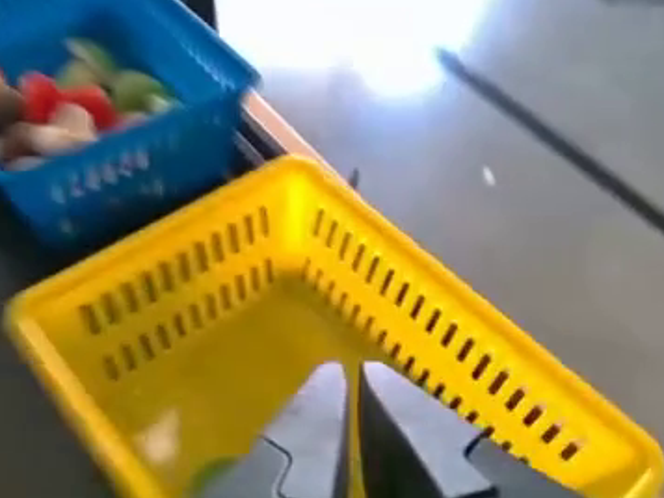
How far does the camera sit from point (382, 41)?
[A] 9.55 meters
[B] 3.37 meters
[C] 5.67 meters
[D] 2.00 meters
D
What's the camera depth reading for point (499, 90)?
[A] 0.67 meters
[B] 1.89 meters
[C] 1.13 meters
B
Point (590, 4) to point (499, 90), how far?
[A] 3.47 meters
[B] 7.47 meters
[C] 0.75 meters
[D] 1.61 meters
C
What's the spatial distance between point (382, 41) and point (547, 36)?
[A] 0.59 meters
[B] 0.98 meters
A
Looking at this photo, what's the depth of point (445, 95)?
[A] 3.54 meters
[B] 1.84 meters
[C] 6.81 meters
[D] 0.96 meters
B
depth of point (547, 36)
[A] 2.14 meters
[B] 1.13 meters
A
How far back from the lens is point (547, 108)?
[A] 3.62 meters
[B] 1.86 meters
B
